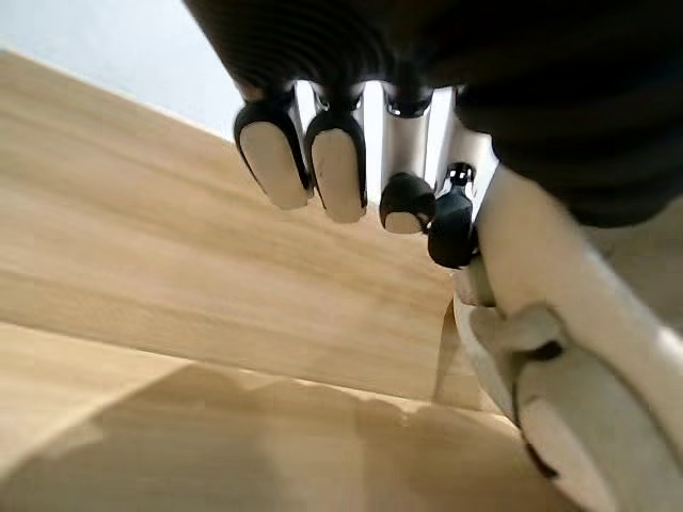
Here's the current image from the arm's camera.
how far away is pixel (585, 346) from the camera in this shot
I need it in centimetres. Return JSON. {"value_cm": 6.7}
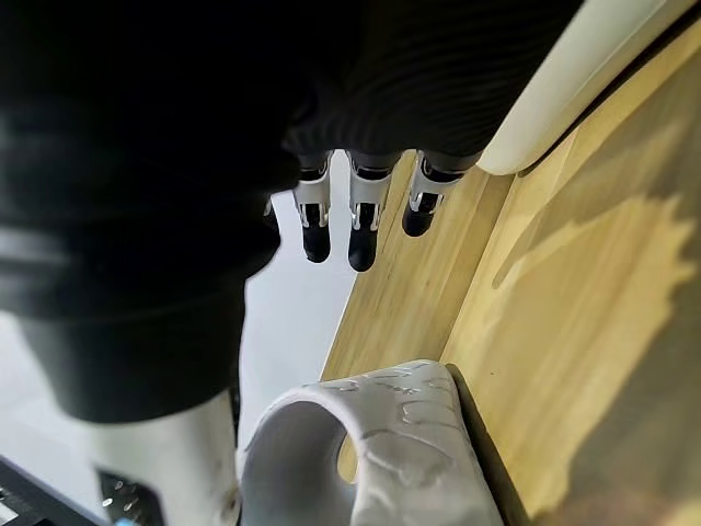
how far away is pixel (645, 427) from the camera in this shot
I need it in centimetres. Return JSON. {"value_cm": 6.2}
